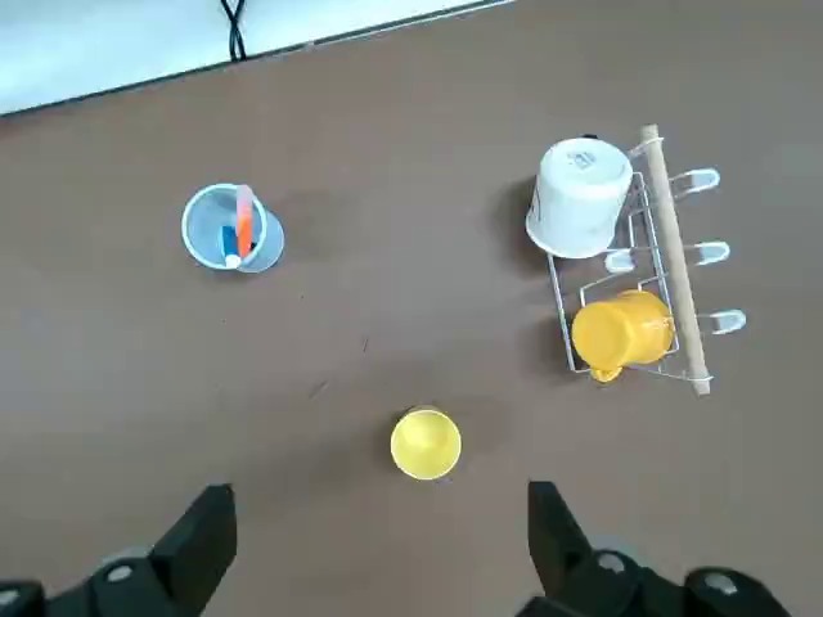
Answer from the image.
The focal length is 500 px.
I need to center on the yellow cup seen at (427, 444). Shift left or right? right
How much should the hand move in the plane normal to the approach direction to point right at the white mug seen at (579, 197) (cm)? 16 centimeters right, 12 centimeters up
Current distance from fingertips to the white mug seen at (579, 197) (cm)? around 38 centimeters
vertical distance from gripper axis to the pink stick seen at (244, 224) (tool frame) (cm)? 10 centimeters up
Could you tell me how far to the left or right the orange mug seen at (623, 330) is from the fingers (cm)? 20 centimeters right
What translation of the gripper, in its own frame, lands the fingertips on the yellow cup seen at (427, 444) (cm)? 2 centimeters right, 15 centimeters down, 41 centimeters forward
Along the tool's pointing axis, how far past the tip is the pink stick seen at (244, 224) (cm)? around 39 centimeters
